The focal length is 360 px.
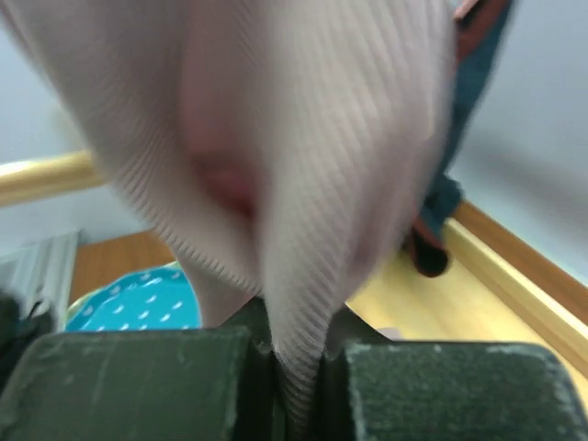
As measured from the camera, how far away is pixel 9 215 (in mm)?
603

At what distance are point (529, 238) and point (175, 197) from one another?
2.185 ft

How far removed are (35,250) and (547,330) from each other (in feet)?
2.605

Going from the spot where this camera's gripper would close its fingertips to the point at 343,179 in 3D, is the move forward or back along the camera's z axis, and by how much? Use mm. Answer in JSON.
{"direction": "back", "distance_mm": 79}

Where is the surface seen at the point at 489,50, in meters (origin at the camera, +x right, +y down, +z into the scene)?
(0.190, -0.177, 0.361)

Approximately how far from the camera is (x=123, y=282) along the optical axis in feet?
1.724

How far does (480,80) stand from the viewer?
36.3 cm

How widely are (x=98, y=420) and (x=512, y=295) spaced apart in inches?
21.29

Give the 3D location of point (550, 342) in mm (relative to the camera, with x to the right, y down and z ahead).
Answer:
(303, 141, 434)

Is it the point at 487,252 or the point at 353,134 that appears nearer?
the point at 353,134

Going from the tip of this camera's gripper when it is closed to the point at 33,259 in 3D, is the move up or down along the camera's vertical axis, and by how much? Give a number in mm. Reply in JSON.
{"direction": "down", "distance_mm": 39}

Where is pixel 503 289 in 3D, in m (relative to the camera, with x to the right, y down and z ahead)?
(0.275, 0.087, 0.488)

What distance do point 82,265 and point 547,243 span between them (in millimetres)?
773

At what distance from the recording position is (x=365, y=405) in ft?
0.099

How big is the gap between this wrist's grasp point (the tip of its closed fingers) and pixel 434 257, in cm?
28.6

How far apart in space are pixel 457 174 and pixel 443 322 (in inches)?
15.84

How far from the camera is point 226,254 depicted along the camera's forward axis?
0.321ft

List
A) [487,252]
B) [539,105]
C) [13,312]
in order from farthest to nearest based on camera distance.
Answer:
1. [539,105]
2. [487,252]
3. [13,312]

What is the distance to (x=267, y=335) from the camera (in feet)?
0.250

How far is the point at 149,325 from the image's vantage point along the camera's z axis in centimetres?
47.4

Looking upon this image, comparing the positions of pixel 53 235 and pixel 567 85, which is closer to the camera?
pixel 567 85

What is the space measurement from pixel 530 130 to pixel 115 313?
69.1 centimetres

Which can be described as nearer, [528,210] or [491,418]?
[491,418]

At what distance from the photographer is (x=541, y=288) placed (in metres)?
0.518

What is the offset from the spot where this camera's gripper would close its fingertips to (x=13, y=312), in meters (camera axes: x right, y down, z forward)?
(-0.300, 0.073, 0.224)

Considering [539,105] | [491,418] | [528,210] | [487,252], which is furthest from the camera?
[528,210]

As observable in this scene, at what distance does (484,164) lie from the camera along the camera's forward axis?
2.250 feet
